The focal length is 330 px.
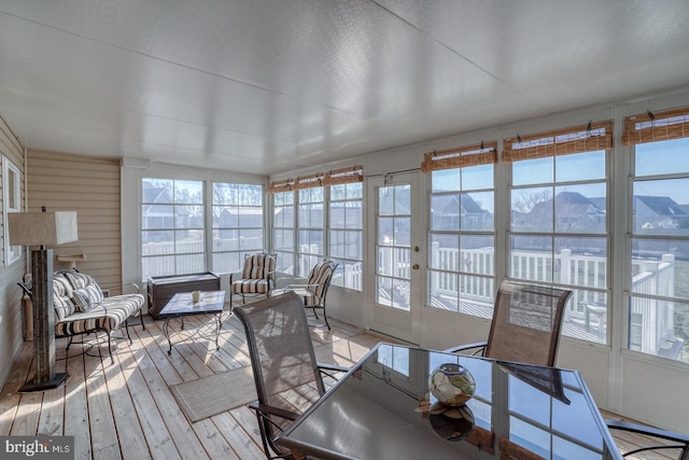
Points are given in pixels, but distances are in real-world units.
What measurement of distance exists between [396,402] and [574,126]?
8.76ft

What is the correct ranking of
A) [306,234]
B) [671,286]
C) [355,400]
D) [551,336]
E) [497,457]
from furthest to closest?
[306,234] → [671,286] → [551,336] → [355,400] → [497,457]

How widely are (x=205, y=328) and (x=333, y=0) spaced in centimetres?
449

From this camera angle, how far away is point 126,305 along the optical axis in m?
4.04

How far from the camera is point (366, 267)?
465cm

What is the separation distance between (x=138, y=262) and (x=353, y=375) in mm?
4824

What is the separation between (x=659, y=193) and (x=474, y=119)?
147cm

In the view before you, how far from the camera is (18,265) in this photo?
391 centimetres

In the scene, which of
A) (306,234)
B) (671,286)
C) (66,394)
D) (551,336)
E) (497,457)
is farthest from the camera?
(306,234)

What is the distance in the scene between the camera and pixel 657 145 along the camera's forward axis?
7.93ft

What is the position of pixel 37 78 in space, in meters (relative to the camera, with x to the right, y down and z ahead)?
(-1.98, -0.98, 2.15)

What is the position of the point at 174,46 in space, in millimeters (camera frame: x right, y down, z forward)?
(-891, -962, 1749)

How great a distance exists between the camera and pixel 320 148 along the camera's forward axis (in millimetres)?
4273

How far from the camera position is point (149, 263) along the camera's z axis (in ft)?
17.7

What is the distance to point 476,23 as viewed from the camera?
5.07 feet

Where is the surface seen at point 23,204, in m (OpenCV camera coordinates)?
(-4.03, -0.32, 4.17)

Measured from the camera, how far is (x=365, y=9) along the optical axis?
1.45 meters

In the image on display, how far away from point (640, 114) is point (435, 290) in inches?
93.3

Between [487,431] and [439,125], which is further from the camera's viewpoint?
[439,125]

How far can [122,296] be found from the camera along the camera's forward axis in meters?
4.49

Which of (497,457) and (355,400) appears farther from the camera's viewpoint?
(355,400)

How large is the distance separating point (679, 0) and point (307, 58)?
5.52 ft

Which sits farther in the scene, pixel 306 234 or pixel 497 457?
pixel 306 234
